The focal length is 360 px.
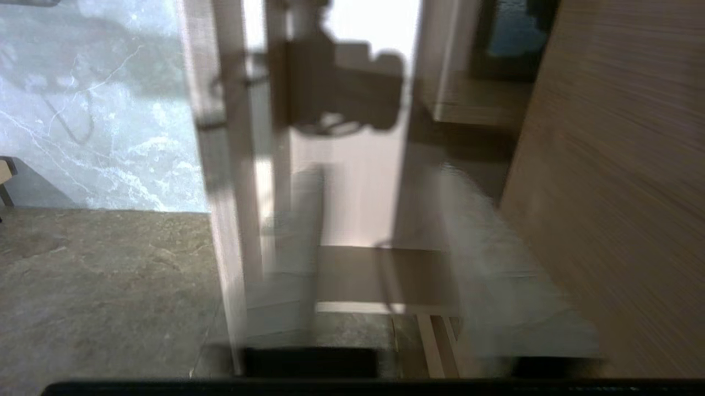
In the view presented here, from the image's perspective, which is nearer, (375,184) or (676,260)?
(676,260)

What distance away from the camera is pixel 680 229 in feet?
0.489

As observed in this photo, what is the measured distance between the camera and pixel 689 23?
5.83 inches

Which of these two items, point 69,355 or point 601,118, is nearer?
point 601,118

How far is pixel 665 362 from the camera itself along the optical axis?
6.09 inches

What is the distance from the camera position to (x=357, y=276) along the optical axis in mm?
531

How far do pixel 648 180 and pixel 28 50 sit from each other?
944 millimetres

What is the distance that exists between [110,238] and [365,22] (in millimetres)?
696

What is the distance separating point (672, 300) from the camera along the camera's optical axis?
15.2 cm

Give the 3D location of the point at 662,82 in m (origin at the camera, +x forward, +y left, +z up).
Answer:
(0.159, -0.140, 0.053)

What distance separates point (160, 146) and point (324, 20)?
0.534 meters

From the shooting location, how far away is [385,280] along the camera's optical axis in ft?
1.737

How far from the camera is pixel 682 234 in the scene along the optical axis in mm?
148

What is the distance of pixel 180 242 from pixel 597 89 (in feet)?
2.513

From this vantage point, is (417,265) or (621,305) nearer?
(621,305)

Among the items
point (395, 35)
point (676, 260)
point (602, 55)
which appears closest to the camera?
point (676, 260)

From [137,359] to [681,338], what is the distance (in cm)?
60.8

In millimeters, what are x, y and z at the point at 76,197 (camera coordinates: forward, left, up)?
(822, 645, 7)

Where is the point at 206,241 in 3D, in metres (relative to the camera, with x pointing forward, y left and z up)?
(0.768, 0.316, -0.090)

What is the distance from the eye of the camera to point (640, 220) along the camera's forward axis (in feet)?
0.552

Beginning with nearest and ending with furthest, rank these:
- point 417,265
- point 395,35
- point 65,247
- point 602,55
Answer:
1. point 602,55
2. point 395,35
3. point 417,265
4. point 65,247

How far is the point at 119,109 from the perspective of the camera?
0.729 meters

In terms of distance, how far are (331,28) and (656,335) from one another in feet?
1.337
